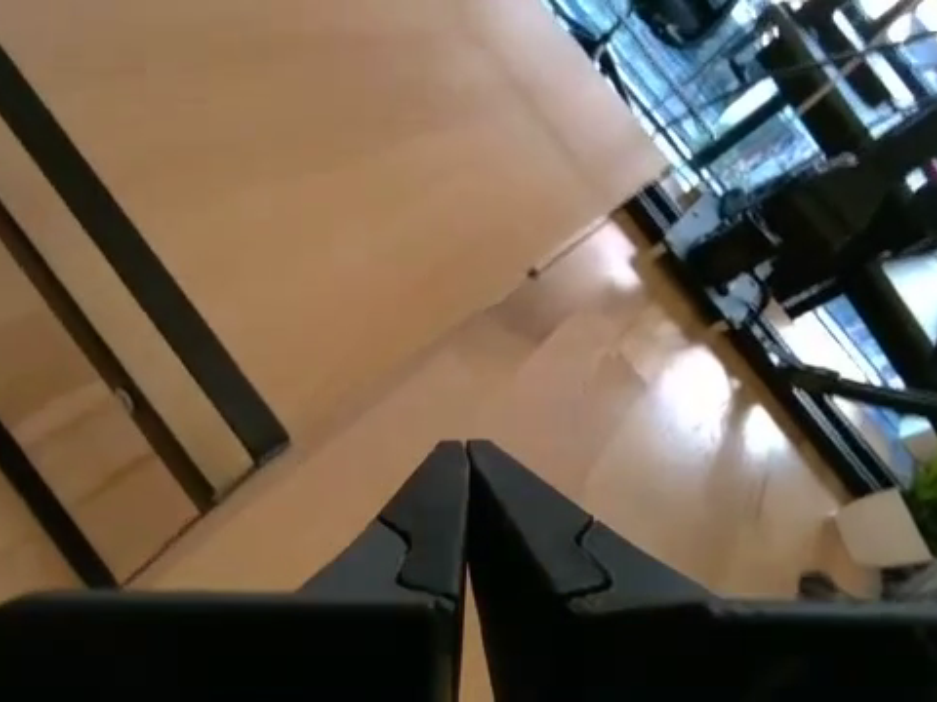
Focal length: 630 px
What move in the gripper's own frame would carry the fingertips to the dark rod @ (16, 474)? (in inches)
left by 7.0in, down by 3.4in, forward by 5.5in
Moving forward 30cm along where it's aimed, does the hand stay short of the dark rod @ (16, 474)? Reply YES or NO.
NO
